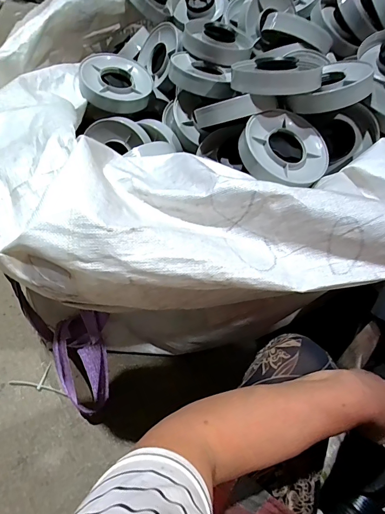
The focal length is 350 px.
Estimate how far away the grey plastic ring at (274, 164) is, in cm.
60.5
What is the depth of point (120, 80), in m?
0.758
